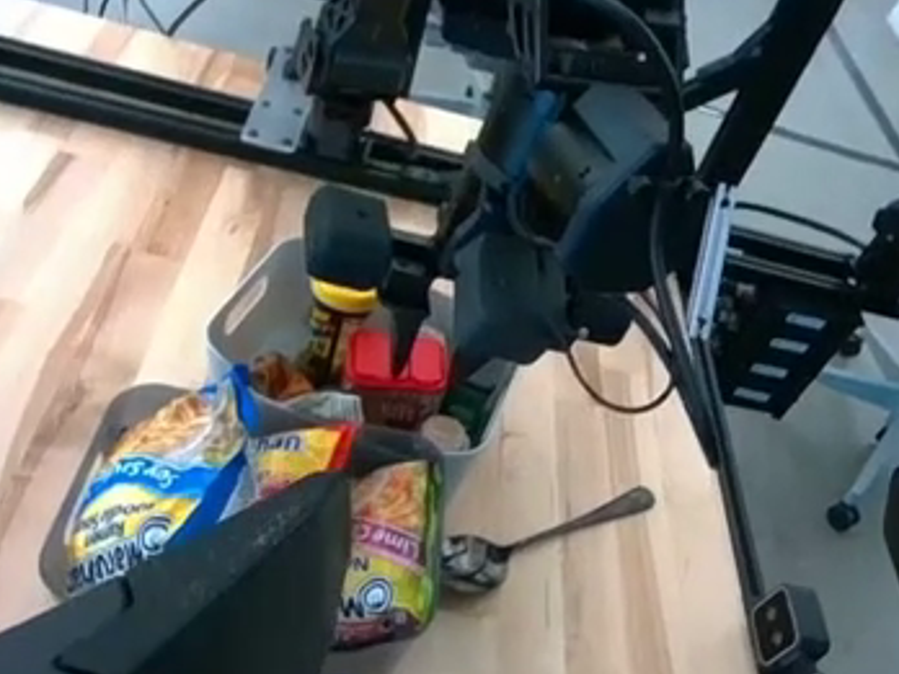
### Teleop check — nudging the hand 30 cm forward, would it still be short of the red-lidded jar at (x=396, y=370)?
yes

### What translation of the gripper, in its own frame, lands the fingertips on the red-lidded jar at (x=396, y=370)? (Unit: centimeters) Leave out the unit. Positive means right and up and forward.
[-10.3, -13.0, 38.7]

